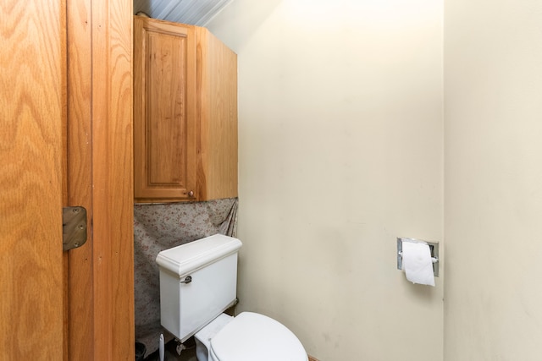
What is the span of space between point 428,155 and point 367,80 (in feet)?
1.43

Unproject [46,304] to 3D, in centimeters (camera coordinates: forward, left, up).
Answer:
(35, 41, -23)

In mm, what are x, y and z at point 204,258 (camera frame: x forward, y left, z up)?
(1030, 350, -410)

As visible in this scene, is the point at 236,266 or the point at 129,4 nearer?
the point at 129,4

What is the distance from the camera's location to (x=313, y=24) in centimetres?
107

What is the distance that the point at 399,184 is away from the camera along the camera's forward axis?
34.5 inches

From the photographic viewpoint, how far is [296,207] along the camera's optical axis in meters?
1.15

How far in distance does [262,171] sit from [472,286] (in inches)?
40.3

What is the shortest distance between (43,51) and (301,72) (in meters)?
1.04

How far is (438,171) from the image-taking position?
804 mm

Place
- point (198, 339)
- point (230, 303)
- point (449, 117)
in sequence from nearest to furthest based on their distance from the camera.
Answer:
point (449, 117), point (198, 339), point (230, 303)

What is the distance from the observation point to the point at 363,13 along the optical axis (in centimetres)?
93

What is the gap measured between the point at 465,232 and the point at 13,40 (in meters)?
1.16

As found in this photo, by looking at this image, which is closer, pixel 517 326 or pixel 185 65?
pixel 517 326

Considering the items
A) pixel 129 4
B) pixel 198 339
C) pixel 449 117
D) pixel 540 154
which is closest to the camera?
pixel 540 154

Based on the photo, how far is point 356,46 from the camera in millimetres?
959

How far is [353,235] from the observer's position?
38.5 inches

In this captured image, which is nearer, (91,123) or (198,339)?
(91,123)

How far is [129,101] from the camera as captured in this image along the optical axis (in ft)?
1.65

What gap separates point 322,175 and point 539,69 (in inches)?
30.5

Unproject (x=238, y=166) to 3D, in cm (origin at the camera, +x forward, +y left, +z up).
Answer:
(140, 23, 10)

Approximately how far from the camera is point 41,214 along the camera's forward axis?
13.9 inches

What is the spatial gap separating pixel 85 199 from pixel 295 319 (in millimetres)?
1202
